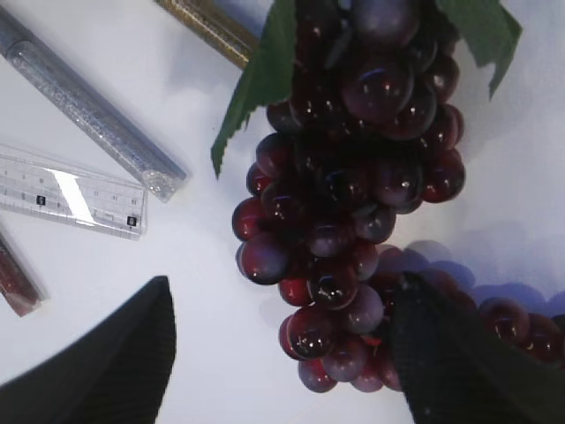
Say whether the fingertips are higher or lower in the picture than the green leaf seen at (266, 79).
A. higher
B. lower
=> B
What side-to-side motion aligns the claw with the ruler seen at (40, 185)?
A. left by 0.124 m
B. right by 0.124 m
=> A
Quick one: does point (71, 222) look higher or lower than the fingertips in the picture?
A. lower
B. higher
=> B
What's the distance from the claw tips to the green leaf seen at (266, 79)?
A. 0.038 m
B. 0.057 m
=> B
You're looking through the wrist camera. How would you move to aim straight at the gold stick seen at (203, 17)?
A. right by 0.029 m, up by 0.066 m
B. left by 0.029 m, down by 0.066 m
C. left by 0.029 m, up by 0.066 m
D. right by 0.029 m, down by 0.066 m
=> C
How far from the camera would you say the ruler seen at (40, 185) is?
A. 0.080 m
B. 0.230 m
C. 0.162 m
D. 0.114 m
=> B
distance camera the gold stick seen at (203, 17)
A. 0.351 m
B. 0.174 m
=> B
